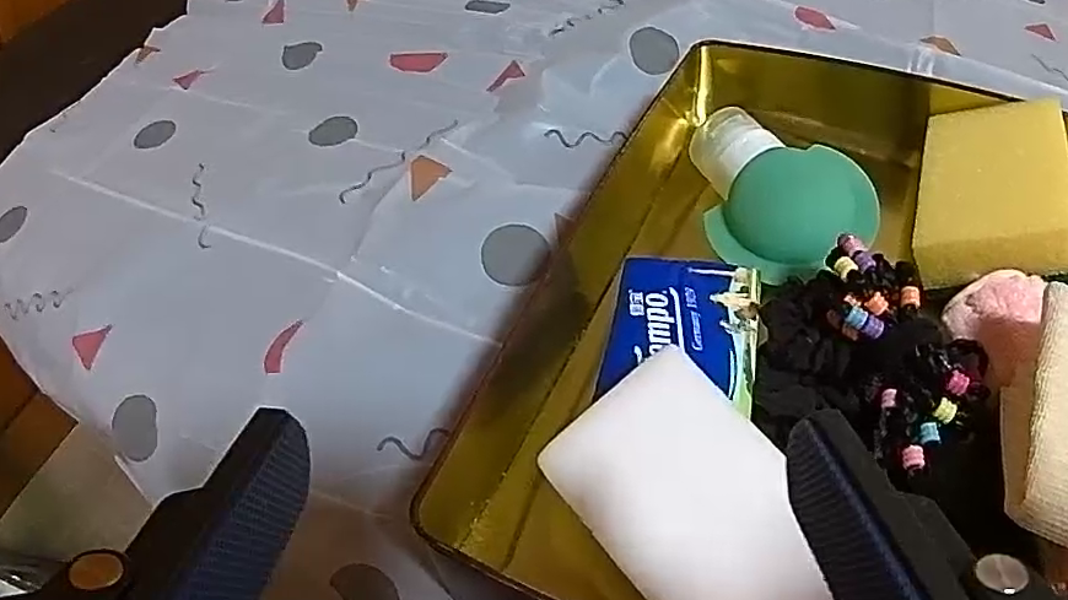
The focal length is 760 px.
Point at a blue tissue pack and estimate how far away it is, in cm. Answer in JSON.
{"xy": [668, 323], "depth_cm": 26.2}
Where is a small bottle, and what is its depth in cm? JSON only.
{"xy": [733, 146], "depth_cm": 31.6}
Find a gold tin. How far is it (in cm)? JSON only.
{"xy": [692, 90], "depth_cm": 36.9}
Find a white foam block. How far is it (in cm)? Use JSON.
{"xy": [686, 531], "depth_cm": 19.7}
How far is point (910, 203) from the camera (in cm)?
33.5
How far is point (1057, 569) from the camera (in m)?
0.172
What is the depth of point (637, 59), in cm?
42.7
